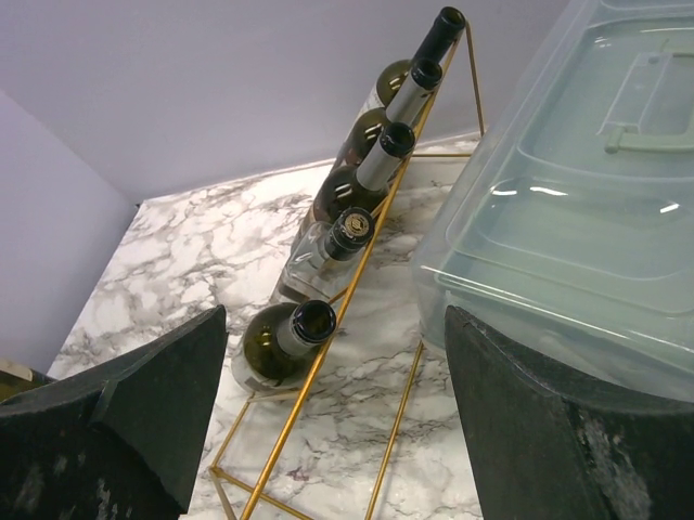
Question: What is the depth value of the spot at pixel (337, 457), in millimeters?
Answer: 453 millimeters

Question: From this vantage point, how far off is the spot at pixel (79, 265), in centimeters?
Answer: 83.0 centimeters

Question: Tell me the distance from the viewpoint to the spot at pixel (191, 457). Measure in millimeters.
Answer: 116 millimeters

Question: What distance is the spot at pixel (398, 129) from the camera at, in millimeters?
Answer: 351 millimeters

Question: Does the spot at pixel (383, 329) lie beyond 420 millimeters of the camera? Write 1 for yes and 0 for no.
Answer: 1

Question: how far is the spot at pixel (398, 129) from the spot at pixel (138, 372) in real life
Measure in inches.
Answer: 12.0 inches

